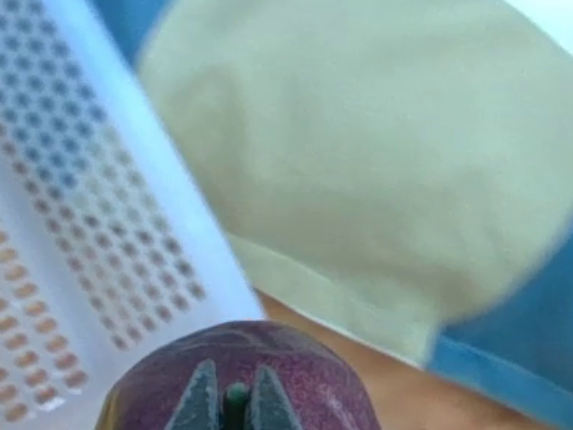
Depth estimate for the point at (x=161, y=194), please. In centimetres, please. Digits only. 38.1
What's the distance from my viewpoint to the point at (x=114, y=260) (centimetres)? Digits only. 41.7
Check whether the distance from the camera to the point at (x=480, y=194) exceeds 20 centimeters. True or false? true
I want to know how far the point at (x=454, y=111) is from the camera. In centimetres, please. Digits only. 40.4
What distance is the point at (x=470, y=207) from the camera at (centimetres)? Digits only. 41.5
